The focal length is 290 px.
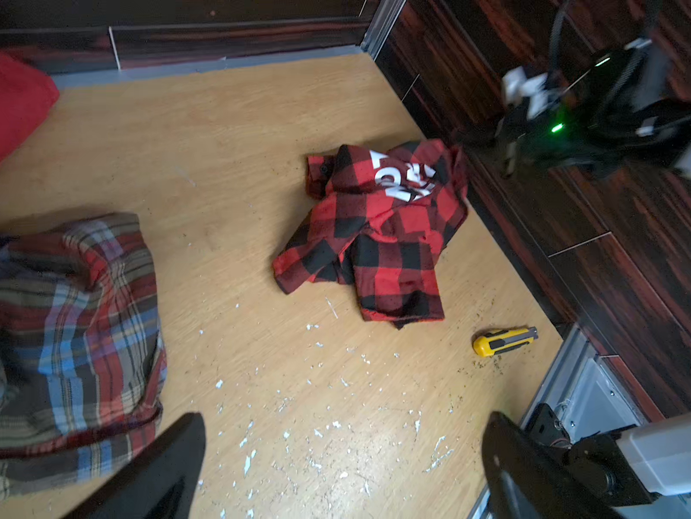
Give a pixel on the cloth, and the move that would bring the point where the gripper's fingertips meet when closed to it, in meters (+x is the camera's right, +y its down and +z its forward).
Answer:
(379,229), offset (0.049, -0.088, 0.295)

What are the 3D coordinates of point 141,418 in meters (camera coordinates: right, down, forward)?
(-0.183, 0.133, 0.252)

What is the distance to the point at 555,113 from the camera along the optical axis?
14.96 inches

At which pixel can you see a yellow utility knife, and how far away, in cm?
(503, 341), 47.8 cm

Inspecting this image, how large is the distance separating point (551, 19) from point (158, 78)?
22.97 inches

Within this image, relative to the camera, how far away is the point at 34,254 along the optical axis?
225 millimetres

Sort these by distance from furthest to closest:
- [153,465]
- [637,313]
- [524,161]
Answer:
1. [637,313]
2. [524,161]
3. [153,465]

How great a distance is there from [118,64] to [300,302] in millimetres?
384

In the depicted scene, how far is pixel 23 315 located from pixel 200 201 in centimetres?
20.6

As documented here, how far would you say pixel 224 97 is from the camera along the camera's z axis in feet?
1.434

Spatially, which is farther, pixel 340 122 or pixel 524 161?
pixel 340 122

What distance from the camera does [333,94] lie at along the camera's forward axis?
1.798 ft

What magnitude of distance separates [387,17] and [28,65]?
0.588 metres

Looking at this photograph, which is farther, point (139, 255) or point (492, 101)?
point (492, 101)

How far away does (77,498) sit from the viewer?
9.16 inches

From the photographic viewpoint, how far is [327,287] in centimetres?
39.9

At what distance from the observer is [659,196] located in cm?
44.7

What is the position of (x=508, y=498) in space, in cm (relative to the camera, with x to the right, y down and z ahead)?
(4.8, 6.7, 8.8)

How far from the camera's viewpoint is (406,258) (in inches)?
16.00

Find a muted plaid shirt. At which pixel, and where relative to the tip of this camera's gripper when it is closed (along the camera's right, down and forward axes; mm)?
(38, 323), offset (-213, -9, 103)
